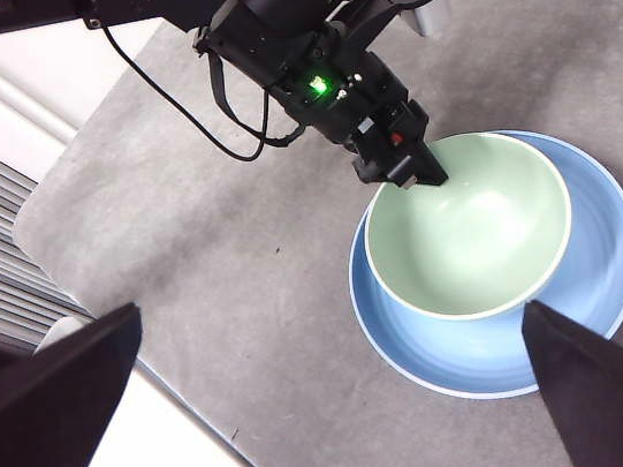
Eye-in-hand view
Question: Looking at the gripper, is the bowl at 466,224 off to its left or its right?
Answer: Right

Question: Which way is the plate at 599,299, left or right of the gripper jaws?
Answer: Right

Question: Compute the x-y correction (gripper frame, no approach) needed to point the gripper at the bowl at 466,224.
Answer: Right by 10.3 centimetres / down by 9.4 centimetres

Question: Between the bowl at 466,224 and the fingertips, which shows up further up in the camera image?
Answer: The bowl at 466,224

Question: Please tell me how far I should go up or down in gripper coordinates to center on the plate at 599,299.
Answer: Down by 10.7 centimetres

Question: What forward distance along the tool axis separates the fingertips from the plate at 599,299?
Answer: Roughly 17.5 centimetres

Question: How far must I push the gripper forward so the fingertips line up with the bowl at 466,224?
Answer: Roughly 25.8 centimetres

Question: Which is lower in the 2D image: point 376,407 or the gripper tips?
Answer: Point 376,407

